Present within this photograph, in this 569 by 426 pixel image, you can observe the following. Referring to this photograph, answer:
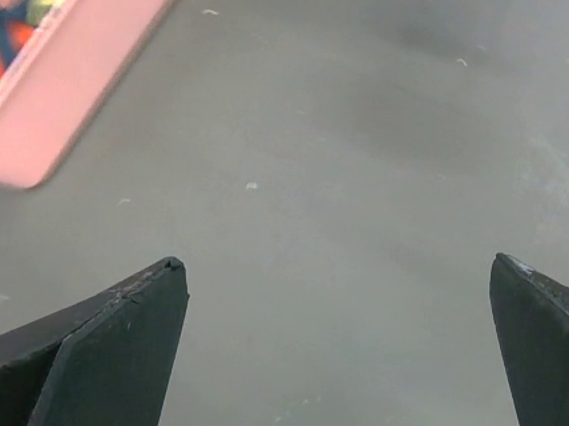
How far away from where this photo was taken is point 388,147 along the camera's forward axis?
1.106 feet

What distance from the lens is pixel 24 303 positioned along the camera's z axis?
411 millimetres

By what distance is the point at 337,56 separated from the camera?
1.205 ft

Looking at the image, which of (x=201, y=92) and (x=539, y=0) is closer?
(x=539, y=0)

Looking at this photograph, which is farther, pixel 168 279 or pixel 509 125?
pixel 509 125

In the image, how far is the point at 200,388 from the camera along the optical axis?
34.4 centimetres

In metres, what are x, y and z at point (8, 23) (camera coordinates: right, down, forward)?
(-0.199, -0.138, 0.389)

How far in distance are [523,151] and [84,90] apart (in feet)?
1.08

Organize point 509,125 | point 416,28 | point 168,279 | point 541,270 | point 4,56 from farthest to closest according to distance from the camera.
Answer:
point 4,56 > point 416,28 > point 509,125 > point 541,270 > point 168,279

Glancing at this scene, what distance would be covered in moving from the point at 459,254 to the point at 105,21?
0.31 meters

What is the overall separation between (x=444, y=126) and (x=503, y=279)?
8.39 inches

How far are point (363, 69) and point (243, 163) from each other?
107 mm

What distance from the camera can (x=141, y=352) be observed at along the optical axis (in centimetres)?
12.0

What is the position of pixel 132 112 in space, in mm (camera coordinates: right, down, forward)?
(-119, -80, 420)

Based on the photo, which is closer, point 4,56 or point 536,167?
point 536,167

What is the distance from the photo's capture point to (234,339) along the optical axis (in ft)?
1.13

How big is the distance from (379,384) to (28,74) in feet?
1.03

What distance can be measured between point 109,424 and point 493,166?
271mm

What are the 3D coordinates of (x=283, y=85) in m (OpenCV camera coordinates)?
(0.000, -0.093, 0.377)

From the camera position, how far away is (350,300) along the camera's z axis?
32.2cm

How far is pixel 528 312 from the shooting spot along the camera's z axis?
0.371 ft

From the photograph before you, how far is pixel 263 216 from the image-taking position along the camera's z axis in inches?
14.05

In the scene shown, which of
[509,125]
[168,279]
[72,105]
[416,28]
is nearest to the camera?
[168,279]
